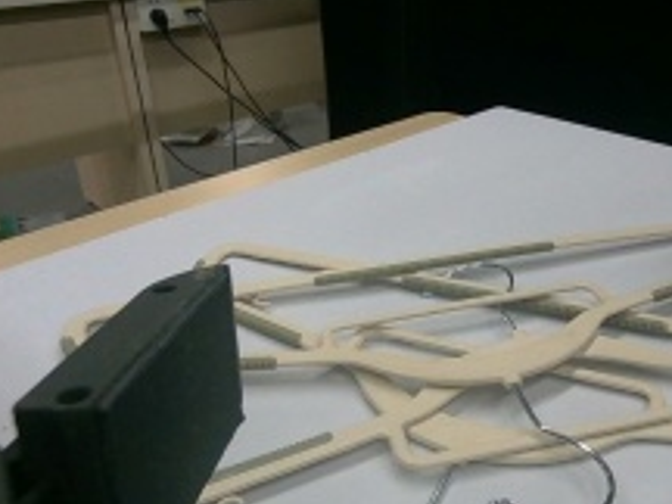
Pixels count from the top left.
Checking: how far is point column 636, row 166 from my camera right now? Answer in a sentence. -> From where the picture was taken, point column 636, row 166 is about 546 millimetres away.
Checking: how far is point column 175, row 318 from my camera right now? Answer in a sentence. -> From where the picture was taken, point column 175, row 318 is about 85 millimetres away.
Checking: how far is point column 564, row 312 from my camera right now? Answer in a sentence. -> From where the picture was taken, point column 564, row 312 is about 354 millimetres away.
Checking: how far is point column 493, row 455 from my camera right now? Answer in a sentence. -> From where the picture was taken, point column 493, row 455 is about 268 millimetres away.
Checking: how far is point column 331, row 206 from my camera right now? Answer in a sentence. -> From where the picture was taken, point column 331, row 206 is about 513 millimetres away.
